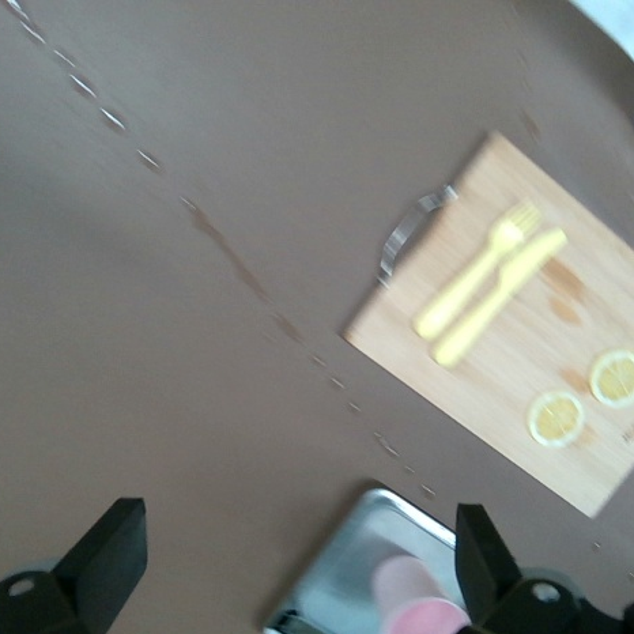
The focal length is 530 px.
**Which way should the end effector shift to line up with the scale at x=351, y=578, left or right? Reply in plain English.**
My answer: right.

**Is the cup at x=418, y=621 still farther away than 40 cm along the line the tool tip is pointing? Return a boolean.**
False

**sideways offset the cup at x=418, y=621 vs gripper
Give it in cm. Reply in plain English.**
My estimate is 7.8 cm to the right.

**if the hand moves 20 cm straight ahead, does it still fall short of the scale at x=351, y=578
Return a boolean.**
True

